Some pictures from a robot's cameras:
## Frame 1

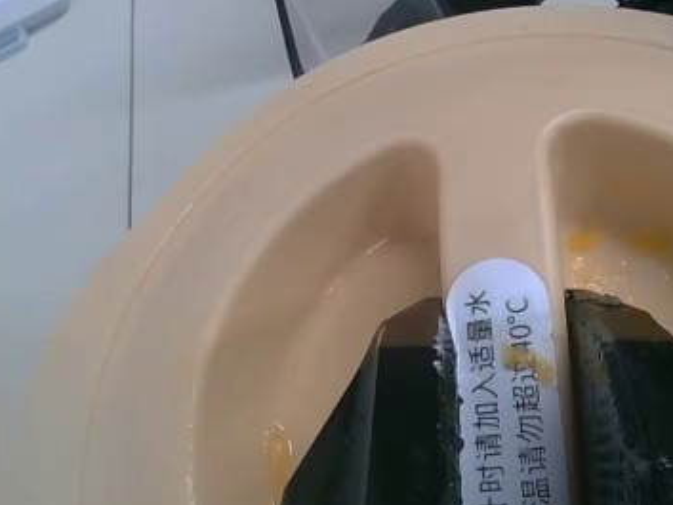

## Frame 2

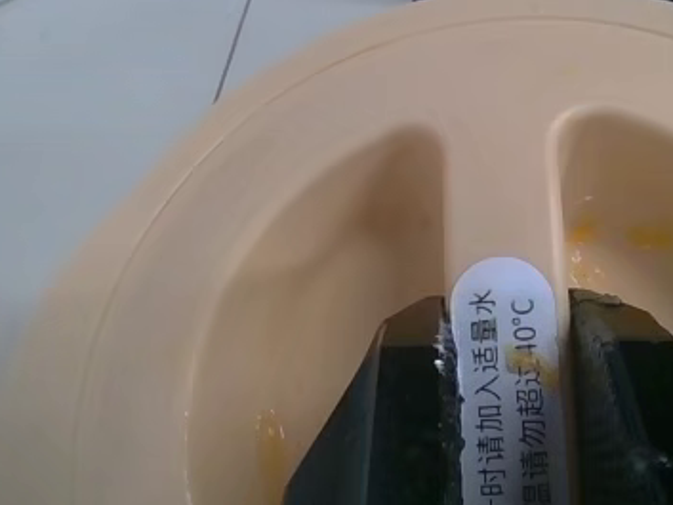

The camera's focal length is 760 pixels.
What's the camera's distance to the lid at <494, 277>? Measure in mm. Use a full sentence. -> The image puts the lid at <494, 277> at a depth of 91 millimetres.
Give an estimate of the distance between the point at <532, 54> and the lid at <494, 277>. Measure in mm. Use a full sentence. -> Measured point to point, the point at <532, 54> and the lid at <494, 277> are 43 millimetres apart.
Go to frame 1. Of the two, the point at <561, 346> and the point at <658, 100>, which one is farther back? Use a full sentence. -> Seen from the camera, of the point at <561, 346> and the point at <658, 100> the further one is the point at <658, 100>.
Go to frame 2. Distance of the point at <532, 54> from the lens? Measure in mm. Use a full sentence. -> The distance between the lens and the point at <532, 54> is 115 millimetres.
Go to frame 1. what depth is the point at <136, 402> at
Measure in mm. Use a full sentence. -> The distance between the lens and the point at <136, 402> is 110 millimetres.
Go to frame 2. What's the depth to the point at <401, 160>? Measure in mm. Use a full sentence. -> The point at <401, 160> appears at a camera distance of 113 millimetres.
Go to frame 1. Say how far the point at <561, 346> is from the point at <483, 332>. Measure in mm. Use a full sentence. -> Taking depth into account, the point at <561, 346> and the point at <483, 332> are 9 millimetres apart.
